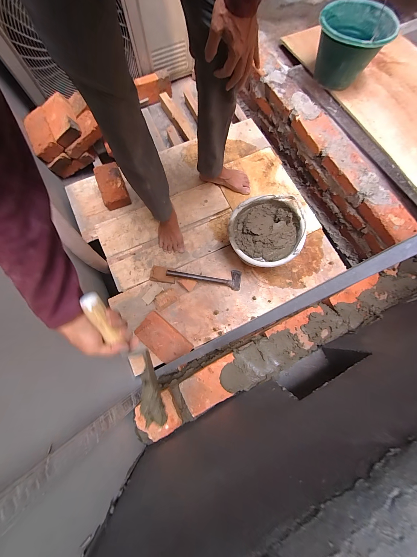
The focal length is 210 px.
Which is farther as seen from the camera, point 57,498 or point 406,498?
point 57,498

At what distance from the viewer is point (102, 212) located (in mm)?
875

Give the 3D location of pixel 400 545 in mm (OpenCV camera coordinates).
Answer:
(154, 213, 168)

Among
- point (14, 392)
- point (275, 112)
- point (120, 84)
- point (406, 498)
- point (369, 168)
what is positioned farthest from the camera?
point (275, 112)

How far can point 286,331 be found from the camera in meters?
0.629

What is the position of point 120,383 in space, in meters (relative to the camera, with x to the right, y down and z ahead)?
(-0.274, 0.327, 0.651)

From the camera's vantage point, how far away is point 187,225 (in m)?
0.869

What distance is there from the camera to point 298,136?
0.856m

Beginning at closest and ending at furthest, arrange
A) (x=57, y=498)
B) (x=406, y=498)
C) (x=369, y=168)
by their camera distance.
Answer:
(x=406, y=498) < (x=57, y=498) < (x=369, y=168)

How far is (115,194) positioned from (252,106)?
794mm

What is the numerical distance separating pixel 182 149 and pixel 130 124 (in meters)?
0.571

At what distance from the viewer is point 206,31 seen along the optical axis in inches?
17.47

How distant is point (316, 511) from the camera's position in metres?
0.205

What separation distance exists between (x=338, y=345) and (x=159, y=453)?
1.718 ft

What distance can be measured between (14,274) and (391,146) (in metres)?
1.180

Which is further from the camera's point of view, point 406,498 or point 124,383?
point 124,383

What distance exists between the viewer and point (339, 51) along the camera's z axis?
757mm

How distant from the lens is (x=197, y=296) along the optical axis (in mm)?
791

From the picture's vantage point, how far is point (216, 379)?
60.3 cm

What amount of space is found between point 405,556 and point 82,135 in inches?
48.97

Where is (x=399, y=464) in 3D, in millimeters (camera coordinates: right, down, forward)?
(185, 181, 204)

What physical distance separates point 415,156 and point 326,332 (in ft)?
2.423
